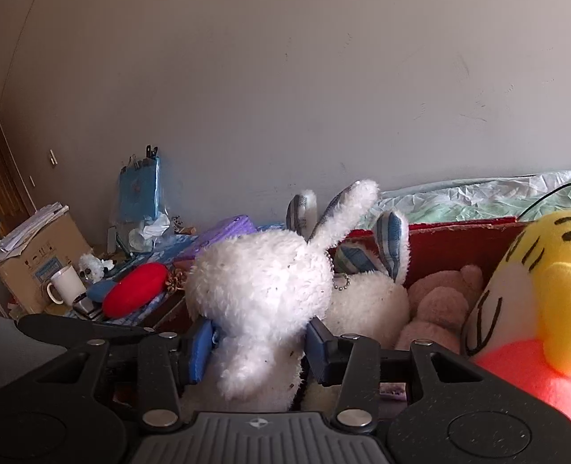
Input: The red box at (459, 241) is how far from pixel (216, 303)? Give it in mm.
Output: Roughly 174 mm.
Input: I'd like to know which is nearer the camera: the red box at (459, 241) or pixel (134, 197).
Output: The red box at (459, 241), I think.
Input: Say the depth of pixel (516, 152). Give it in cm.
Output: Pixel (516, 152) sits about 49 cm away.
